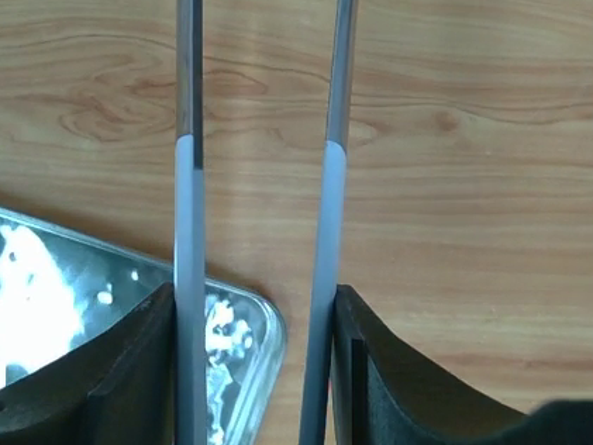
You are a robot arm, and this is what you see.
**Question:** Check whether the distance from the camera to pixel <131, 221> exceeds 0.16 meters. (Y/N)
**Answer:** Y.

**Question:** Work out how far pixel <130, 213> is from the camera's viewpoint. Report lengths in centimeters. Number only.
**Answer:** 24.7

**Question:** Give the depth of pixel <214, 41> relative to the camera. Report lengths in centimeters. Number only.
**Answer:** 24.0

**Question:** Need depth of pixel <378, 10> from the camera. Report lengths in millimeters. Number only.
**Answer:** 251

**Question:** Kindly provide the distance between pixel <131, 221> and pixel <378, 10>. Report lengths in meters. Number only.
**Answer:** 0.134

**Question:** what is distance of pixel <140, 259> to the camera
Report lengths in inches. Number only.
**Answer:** 9.8

